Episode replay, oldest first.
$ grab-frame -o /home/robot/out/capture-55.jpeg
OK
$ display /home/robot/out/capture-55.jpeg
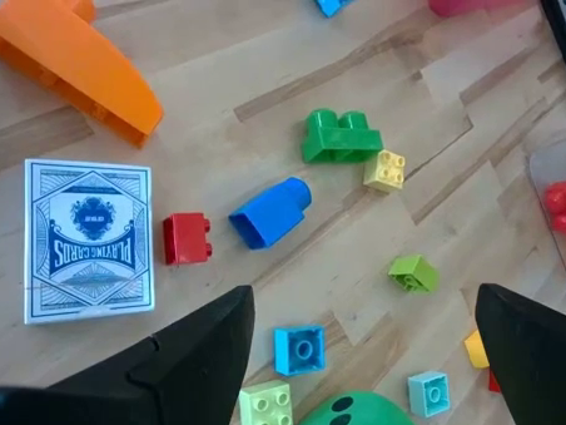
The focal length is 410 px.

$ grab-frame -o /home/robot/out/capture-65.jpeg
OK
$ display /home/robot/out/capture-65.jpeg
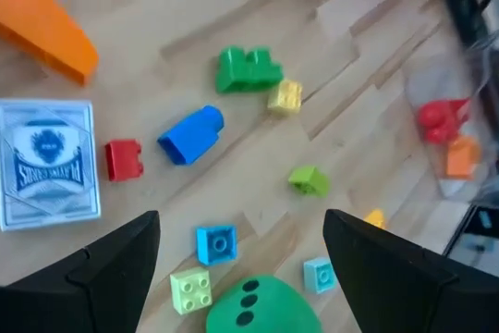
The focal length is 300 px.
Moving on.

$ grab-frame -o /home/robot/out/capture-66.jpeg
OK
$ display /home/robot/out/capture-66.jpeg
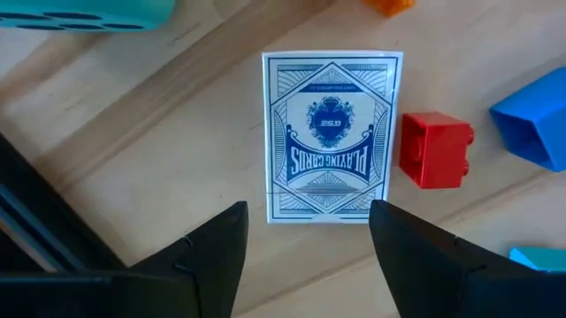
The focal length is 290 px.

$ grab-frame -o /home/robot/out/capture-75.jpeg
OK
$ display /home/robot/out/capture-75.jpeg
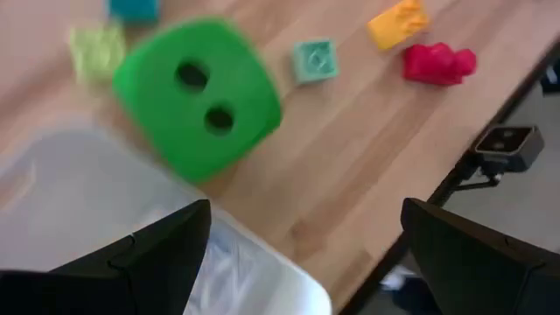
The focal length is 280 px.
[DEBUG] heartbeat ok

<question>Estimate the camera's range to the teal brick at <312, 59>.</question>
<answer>~23.9 cm</answer>
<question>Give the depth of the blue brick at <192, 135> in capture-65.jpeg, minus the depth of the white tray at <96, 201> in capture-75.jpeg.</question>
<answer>5.3 cm</answer>
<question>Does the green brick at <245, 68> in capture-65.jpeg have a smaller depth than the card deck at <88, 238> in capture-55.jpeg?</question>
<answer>no</answer>
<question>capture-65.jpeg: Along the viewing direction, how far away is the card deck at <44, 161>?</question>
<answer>~21.8 cm</answer>
